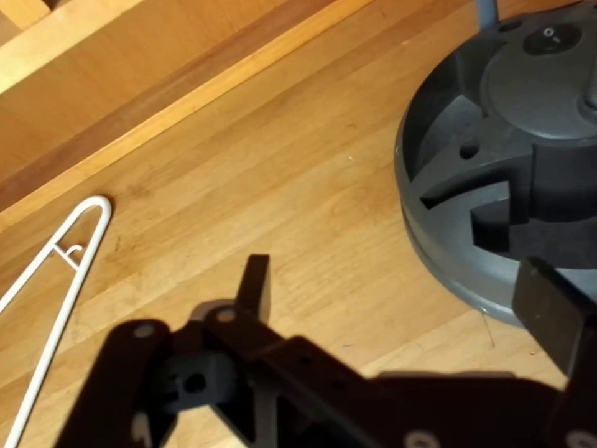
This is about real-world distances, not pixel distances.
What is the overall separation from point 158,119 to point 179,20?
8.4 centimetres

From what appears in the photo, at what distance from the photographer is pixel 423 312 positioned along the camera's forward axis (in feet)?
0.825

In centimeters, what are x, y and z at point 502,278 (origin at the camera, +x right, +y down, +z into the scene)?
(8.9, 2.4, 19.9)

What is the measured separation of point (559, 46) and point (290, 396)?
7.31 inches

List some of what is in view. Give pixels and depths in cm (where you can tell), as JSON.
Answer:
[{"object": "desk lamp", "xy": [576, 105], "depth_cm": 17.6}, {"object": "white hanger", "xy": [63, 311]}]

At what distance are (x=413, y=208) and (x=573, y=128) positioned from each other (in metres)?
0.075

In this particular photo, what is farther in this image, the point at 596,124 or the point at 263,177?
the point at 263,177

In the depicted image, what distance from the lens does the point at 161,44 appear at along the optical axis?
0.393m

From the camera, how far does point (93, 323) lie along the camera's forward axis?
1.104ft

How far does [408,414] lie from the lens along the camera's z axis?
0.245ft

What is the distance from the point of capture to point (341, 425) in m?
0.074

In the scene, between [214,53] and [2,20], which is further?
[214,53]

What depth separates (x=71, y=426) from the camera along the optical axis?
8.1cm

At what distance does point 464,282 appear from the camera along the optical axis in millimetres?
225

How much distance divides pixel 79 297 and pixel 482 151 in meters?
0.308

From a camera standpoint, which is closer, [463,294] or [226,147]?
[463,294]

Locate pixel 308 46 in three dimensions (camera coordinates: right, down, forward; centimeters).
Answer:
(0.9, -15.3, 39.5)

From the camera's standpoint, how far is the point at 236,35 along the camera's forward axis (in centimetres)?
40.8
